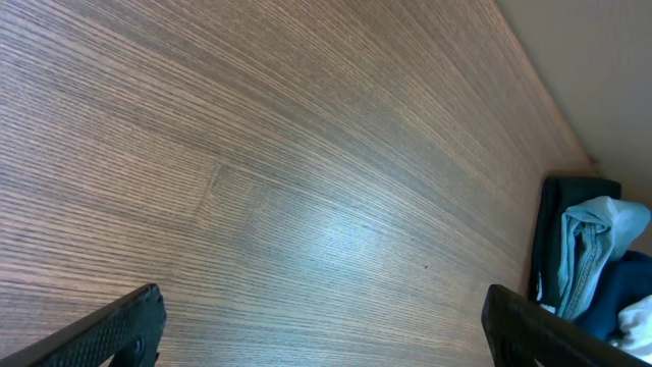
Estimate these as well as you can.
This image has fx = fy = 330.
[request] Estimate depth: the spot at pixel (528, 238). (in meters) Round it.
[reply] Its depth is about 0.50 meters.
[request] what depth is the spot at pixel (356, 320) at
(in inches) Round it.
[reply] The depth is 12 inches.
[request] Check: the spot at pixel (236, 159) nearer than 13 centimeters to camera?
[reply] no
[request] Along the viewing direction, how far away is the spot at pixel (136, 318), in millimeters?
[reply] 81 millimeters, roughly.
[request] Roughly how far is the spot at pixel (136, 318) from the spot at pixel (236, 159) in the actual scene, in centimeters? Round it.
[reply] Just about 15 centimeters.
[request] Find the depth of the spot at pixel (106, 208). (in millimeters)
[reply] The camera is 181 millimeters from the spot at pixel (106, 208).
